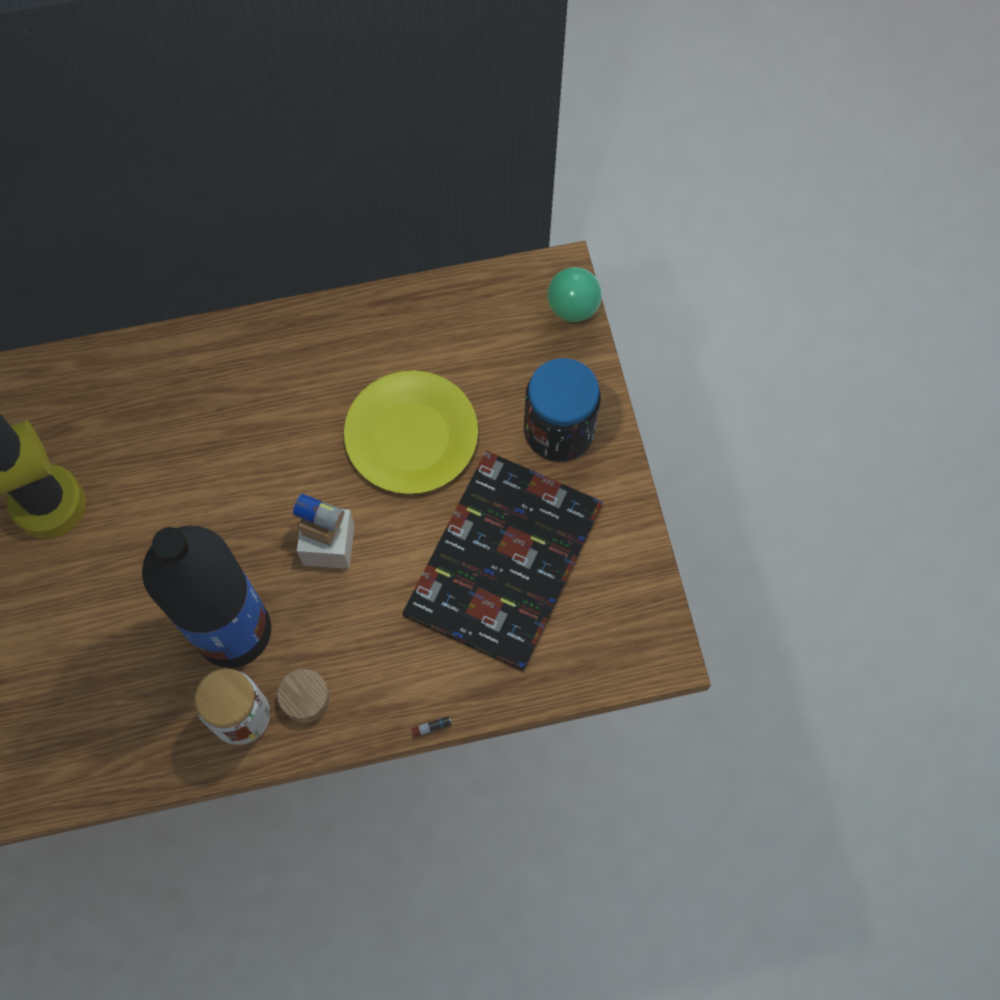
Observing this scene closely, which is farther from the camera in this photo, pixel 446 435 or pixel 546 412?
pixel 446 435

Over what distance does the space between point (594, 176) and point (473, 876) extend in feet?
4.613

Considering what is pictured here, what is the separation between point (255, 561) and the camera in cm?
150.1

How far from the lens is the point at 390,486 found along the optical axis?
4.971ft

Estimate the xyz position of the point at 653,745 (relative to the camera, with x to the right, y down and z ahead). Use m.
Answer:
(0.267, 0.427, 2.252)

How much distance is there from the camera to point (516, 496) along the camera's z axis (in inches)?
59.88

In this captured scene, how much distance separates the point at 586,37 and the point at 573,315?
1441mm

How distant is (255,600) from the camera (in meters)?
1.376

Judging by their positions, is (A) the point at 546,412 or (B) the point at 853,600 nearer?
(A) the point at 546,412

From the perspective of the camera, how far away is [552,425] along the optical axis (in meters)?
1.454

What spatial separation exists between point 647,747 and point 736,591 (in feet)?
1.087

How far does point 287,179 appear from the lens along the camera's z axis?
67.54 inches

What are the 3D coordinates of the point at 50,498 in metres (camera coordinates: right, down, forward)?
(-0.508, -0.002, 1.462)

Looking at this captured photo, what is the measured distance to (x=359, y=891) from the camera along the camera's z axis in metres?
2.164

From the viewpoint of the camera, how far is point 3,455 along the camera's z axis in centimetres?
133.5

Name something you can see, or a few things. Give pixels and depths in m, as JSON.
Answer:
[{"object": "battery", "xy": [318, 512], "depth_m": 1.402}, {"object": "jar", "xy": [561, 409], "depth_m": 1.443}]

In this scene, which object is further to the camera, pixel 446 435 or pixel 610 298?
pixel 610 298

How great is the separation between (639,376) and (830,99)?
77.6cm
